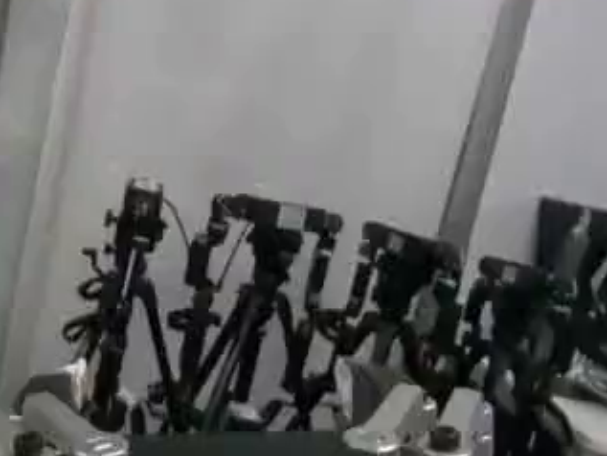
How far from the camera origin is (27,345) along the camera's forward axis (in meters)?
1.454

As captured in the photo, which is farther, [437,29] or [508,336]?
[437,29]

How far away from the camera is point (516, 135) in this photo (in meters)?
1.776

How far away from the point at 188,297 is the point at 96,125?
1.565 feet

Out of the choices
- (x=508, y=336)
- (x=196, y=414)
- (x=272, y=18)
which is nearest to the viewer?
(x=196, y=414)

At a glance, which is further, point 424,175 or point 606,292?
point 424,175

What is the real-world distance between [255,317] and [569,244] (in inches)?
32.87

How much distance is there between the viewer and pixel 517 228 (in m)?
1.825

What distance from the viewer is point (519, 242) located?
183.3 centimetres

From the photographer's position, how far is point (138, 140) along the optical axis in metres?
1.519

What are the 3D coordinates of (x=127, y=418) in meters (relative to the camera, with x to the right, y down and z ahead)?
(-0.327, 0.354, 1.133)

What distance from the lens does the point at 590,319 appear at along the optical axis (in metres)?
1.535

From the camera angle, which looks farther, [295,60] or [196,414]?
[295,60]

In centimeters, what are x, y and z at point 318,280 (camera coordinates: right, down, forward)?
(2.7, 11.3, 137.3)

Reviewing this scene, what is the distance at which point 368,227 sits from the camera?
1390mm

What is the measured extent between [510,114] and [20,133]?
1.245m

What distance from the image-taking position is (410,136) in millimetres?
1712

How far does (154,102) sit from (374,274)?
0.663 meters

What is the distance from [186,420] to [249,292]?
0.897ft

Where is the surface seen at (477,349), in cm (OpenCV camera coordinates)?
(36.1, 25.9, 141.2)

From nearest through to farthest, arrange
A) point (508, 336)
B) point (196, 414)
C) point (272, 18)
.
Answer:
point (196, 414) < point (508, 336) < point (272, 18)

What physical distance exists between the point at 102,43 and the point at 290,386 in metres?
0.903

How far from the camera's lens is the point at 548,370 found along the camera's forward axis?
126.3 cm
